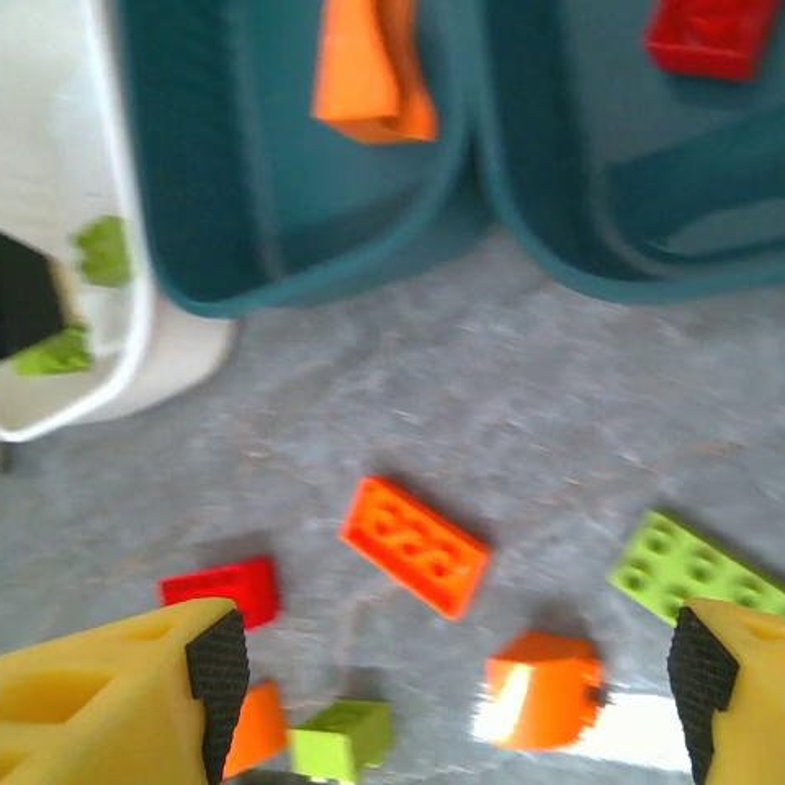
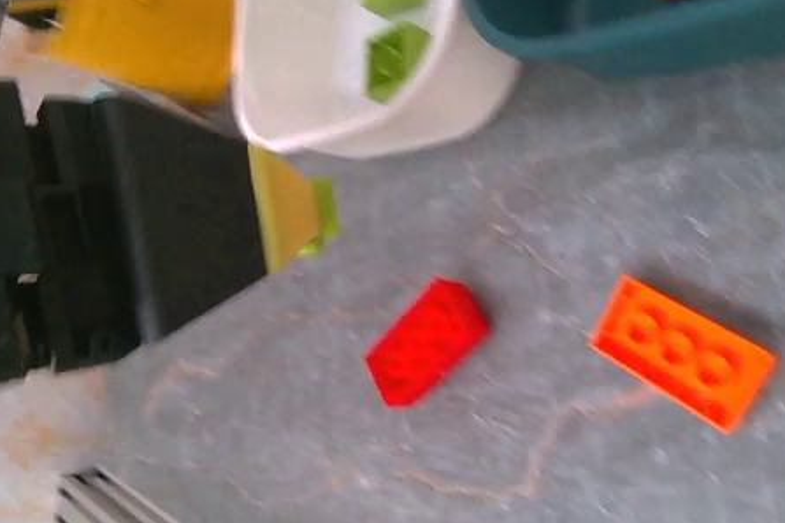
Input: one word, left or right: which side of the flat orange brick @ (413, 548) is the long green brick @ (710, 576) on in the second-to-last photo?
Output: Right
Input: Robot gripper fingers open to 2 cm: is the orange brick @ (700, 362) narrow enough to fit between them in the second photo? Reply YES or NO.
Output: NO
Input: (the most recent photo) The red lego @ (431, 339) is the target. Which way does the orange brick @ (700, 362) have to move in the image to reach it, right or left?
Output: Left
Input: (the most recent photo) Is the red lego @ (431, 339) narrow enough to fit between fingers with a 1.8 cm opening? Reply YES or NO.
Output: NO
